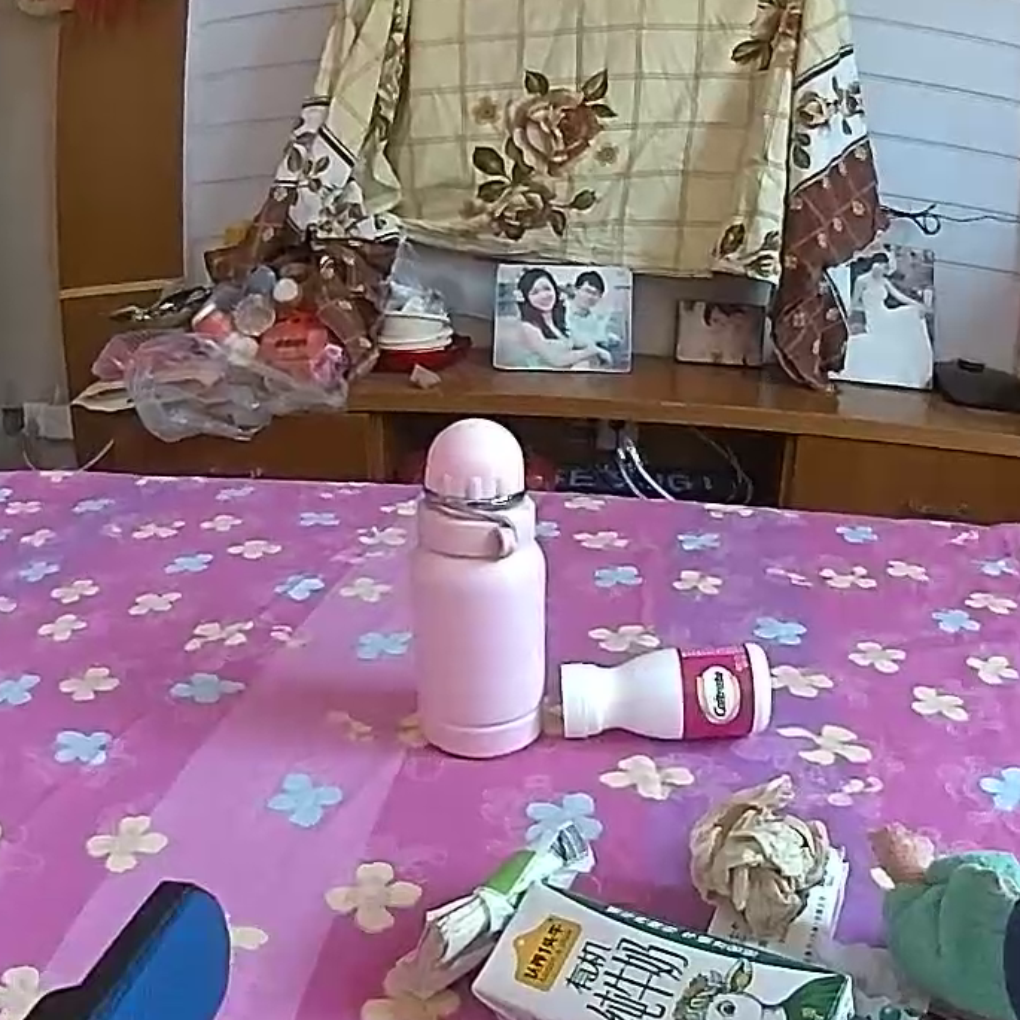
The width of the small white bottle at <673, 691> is 5 cm.
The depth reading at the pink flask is 42 cm.
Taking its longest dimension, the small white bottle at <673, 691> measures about 11 cm.
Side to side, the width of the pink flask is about 6 cm.
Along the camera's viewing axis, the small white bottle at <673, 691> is 47 cm out.
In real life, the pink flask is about 17 cm long.
